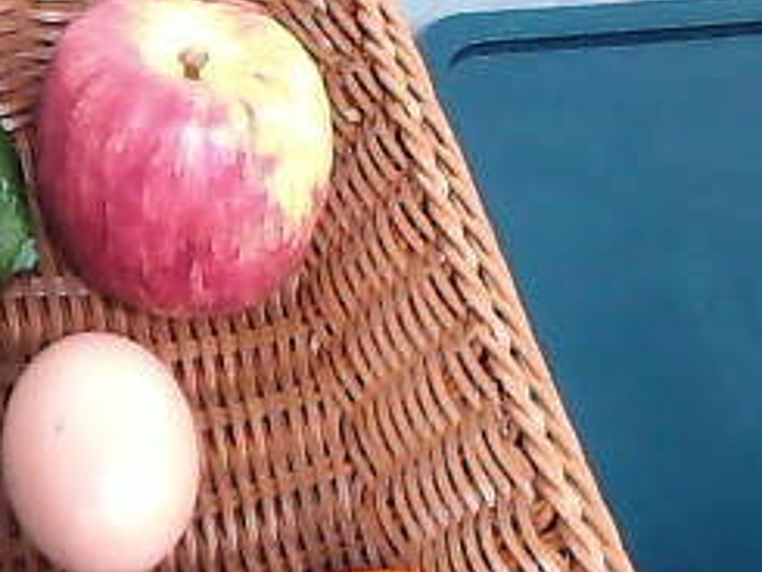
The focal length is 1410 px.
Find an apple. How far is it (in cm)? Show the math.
Position in the image: (185, 122)
Opposite edges: (175, 312), (193, 1)
Size in the image = √((193 - 175)² + (312 - 1)²) = 312 px
Real size ≈ 7.5 cm
Depth = focal length · real size / size in the image = 1410 · 7.5 / 312 = 33.9 cm
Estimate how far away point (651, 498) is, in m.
0.394
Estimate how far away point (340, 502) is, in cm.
36.2
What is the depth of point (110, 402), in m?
0.311
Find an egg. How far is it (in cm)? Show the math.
Position in the image: (101, 455)
Opposite edges: (1, 458), (197, 458)
Size in the image = 197 - 1 = 196 px
Real size ≈ 4.2 cm
Depth = focal length · real size / size in the image = 1410 · 4.2 / 196 = 30.2 cm
